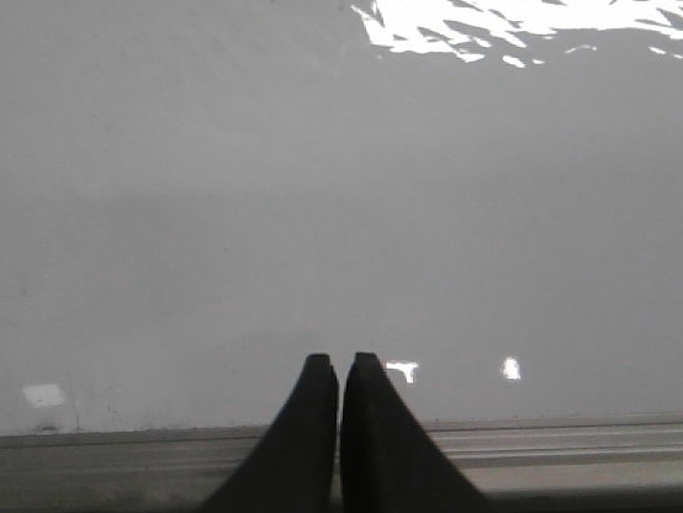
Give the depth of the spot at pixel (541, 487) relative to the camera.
14.9 cm
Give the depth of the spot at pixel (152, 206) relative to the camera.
16.5 cm
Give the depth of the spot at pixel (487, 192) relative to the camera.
16.1 cm
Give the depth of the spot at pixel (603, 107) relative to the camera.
16.0 cm
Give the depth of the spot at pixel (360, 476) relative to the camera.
8.4 cm
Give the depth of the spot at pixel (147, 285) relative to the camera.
16.3 cm
